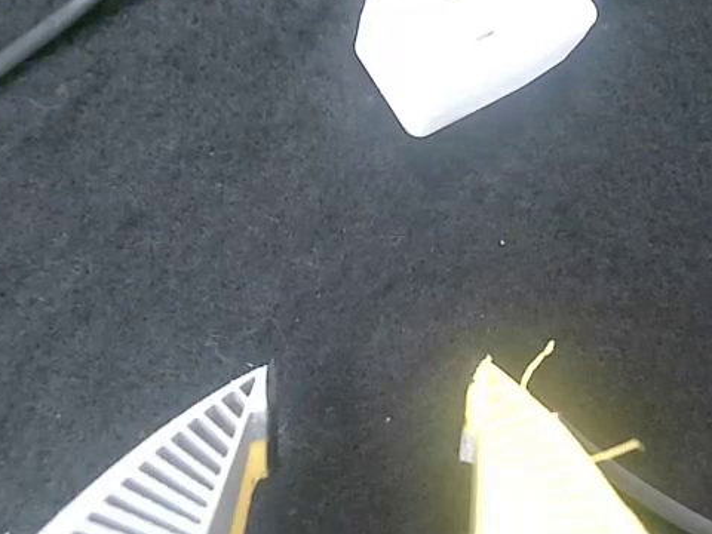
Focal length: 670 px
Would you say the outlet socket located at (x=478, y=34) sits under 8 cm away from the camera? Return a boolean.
false

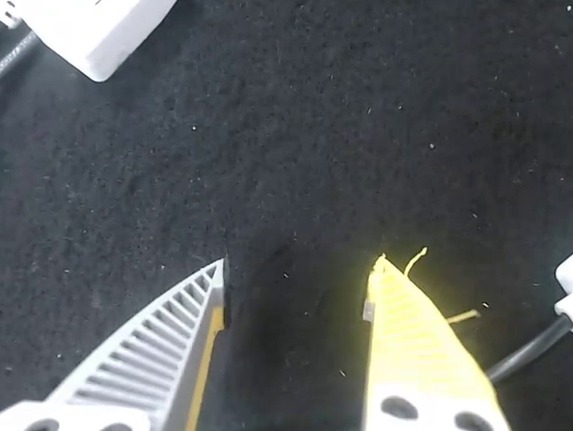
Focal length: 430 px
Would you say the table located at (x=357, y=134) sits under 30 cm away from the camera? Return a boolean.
true

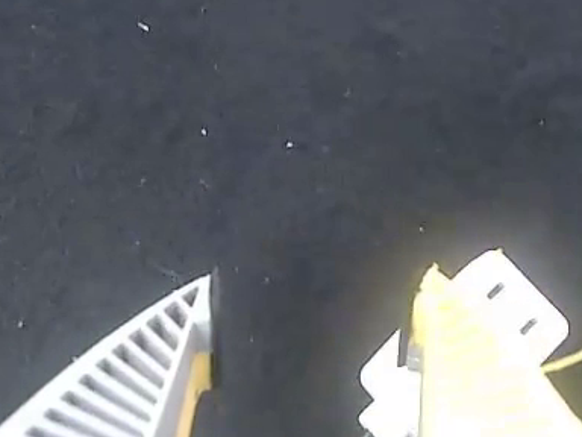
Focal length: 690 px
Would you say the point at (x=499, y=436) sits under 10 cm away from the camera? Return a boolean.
true

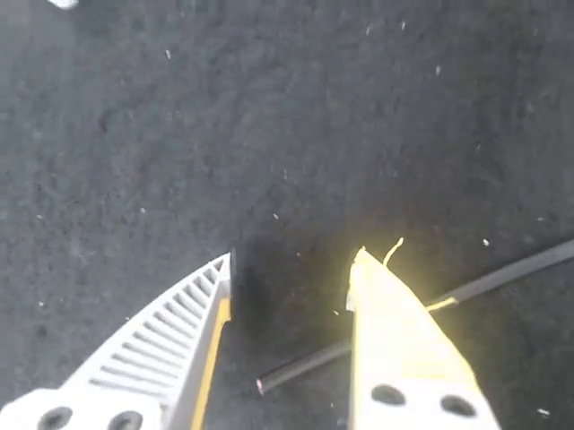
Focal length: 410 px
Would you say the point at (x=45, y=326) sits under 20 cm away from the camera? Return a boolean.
true

